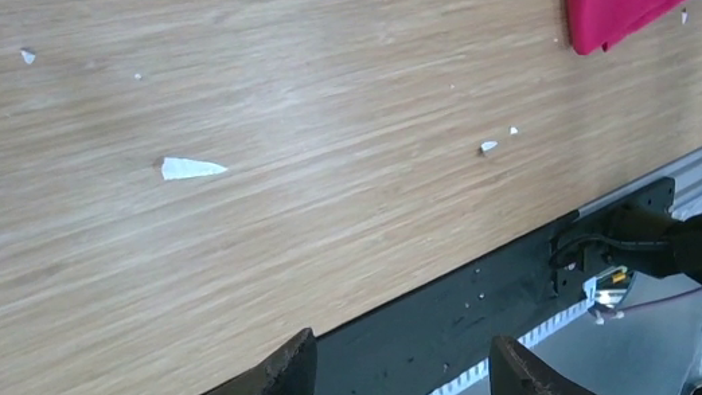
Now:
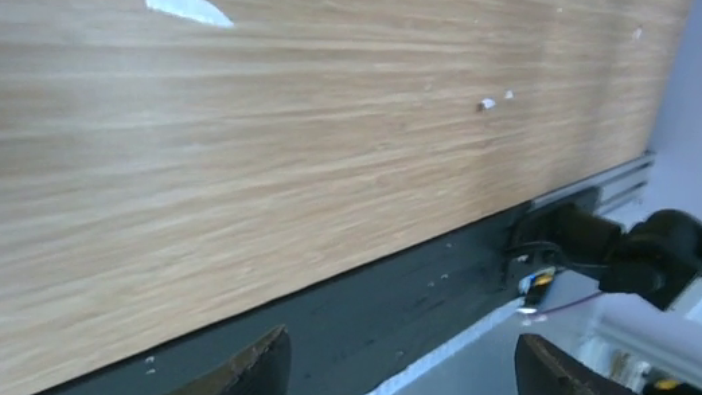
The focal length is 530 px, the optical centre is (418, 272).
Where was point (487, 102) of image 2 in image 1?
[487, 145]
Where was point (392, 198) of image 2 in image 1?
[403, 246]
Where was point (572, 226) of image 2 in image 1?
[623, 228]
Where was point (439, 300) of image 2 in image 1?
[480, 316]
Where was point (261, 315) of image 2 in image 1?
hidden
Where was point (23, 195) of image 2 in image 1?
[117, 307]
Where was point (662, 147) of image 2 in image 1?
out of view
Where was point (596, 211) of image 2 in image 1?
[677, 199]
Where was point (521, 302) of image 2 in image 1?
[589, 303]
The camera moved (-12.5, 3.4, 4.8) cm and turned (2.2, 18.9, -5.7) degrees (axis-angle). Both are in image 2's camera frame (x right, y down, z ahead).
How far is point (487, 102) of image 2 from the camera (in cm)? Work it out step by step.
Same point in image 1: (487, 145)
Lens distortion: small
With the camera's turn undone = (487, 145) rotated by (-2.2, -18.9, 5.7) degrees = (322, 164)
Disparity in x = 322 − 487 = -165 px
Pixels from centre = 322 − 418 = -96 px
Depth = (focal length × move right − pixels from centre × move ahead) ÷ disparity = (530 × (-12.5) − (-96) × 4.8) ÷ (-165) = (-6625 − (-460.8)) ÷ (-165) = -6164.2 ÷ (-165) = 37.4 cm
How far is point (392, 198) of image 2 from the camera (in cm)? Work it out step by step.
Same point in image 1: (403, 246)
Lens distortion: small
With the camera's turn undone = (403, 246) rotated by (-2.2, -18.9, 5.7) degrees = (222, 255)
Disparity in x = 222 − 392 = -170 px
Pixels from centre = 222 − 418 = -196 px
Depth = (focal length × move right − pixels from centre × move ahead) ÷ disparity = (530 × (-12.5) − (-196) × 4.8) ÷ (-170) = (-6625 − (-940.8)) ÷ (-170) = -5684.2 ÷ (-170) = 33.4 cm
